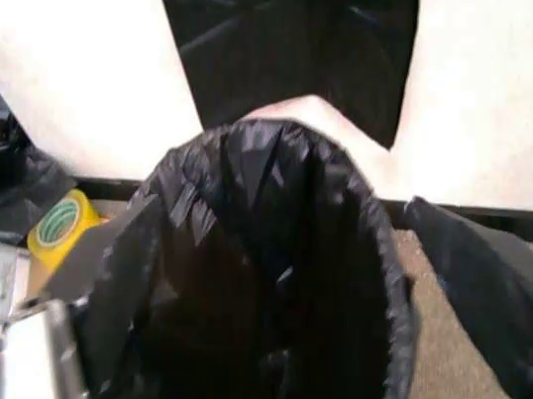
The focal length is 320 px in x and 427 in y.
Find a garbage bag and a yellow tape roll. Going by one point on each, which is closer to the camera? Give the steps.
Garbage bag: pixel (267, 34), depth ≈ 38.2 cm
Yellow tape roll: pixel (52, 239), depth ≈ 61.1 cm
Depths: 38.2 < 61.1
Closer to the camera: garbage bag
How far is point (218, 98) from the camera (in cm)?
43.6
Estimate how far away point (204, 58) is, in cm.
39.7
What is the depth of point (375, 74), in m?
0.349
